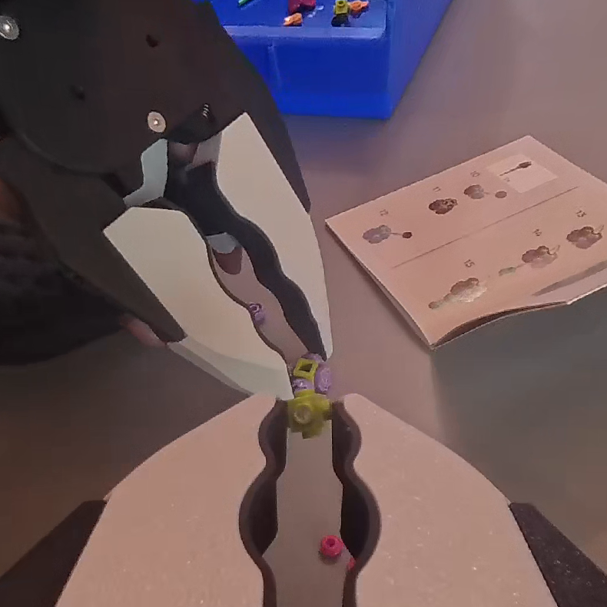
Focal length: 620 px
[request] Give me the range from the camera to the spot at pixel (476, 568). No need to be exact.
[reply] Approximately 8 cm
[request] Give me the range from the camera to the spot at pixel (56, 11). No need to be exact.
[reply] Approximately 19 cm
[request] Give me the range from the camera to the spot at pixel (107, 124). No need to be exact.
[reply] Approximately 19 cm
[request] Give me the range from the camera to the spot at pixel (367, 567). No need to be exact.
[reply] Approximately 8 cm
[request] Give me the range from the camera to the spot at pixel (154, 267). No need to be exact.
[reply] Approximately 20 cm
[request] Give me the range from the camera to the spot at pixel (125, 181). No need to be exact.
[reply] Approximately 20 cm
